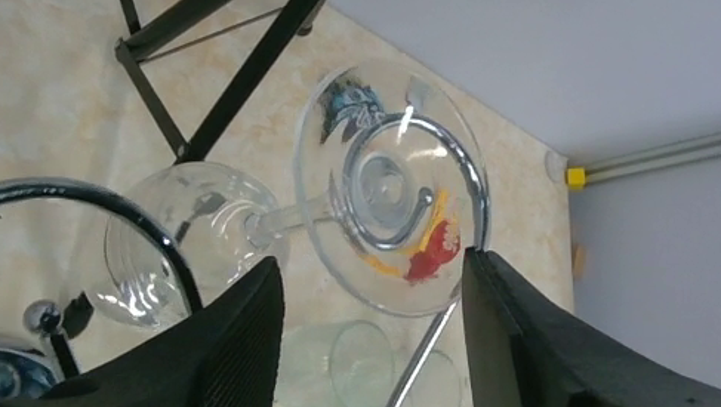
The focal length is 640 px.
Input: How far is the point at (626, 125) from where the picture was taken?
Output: The depth is 90.4 centimeters.
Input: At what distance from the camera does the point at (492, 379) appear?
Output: Roughly 11.3 centimeters.
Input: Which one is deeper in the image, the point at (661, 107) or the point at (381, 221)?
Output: The point at (661, 107), it's more distant.
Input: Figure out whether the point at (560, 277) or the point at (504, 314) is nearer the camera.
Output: The closer one is the point at (504, 314).
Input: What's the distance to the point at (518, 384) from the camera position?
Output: About 9.2 centimeters from the camera.
